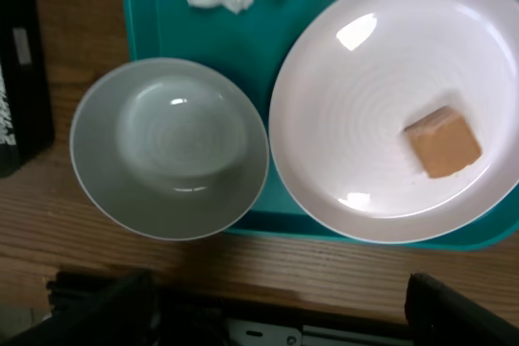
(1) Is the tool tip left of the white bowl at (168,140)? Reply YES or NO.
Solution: NO
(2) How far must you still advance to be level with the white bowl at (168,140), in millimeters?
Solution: Still 150 mm.
